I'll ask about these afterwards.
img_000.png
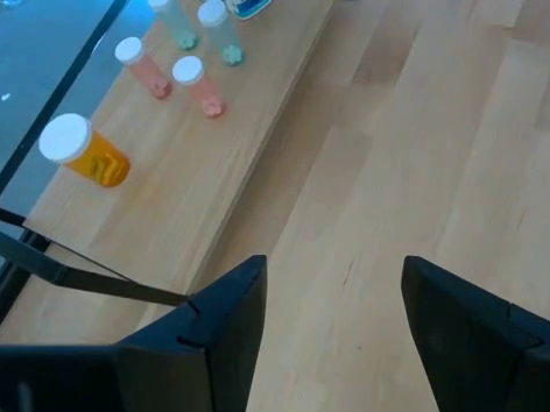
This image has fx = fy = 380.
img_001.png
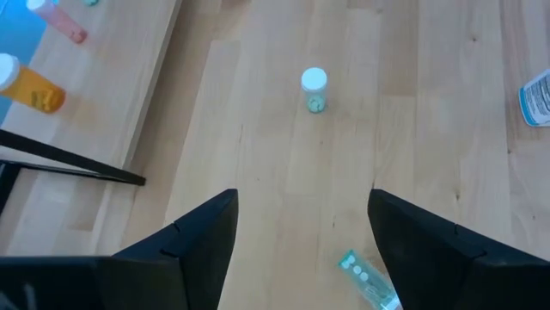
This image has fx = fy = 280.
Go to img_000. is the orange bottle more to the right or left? left
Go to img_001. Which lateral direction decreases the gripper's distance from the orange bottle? left
